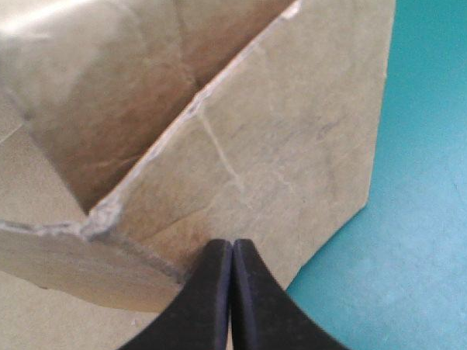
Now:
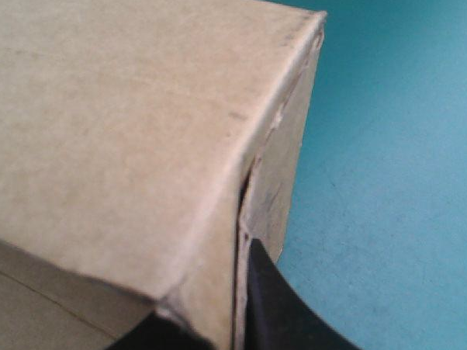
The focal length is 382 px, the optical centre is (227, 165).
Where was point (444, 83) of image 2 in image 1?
out of view
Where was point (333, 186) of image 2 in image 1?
[454, 188]
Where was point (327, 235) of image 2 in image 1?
[440, 247]
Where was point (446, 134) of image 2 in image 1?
out of view
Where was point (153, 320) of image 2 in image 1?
on the gripper
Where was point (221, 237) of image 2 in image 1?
moved
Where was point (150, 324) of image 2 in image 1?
on the gripper
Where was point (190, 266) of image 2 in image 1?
moved
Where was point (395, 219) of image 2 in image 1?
out of view
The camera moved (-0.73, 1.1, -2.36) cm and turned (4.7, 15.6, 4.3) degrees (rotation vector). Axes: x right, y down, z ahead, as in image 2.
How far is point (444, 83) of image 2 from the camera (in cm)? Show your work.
Match in image 1: out of view, so can't triangulate
Estimated depth ≈ 31.3 cm
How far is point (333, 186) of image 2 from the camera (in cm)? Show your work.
Match in image 1: (454, 188)
Lens distortion: small
Corrected for the turn = (454, 188) rotated by (-4.7, -15.6, -4.3) degrees = (333, 204)
Disparity in y = 204 − 186 = 18 px
Pixels from centre = 204 − 165 = 39 px
Depth = (focal length × move down − pixels from centre × move ahead) / disparity = (382 × 1.1 − 39 × (-2.36)) / 18 = (420.2 − (-92.04)) / 18 = 512.24 / 18 = 28.5 cm
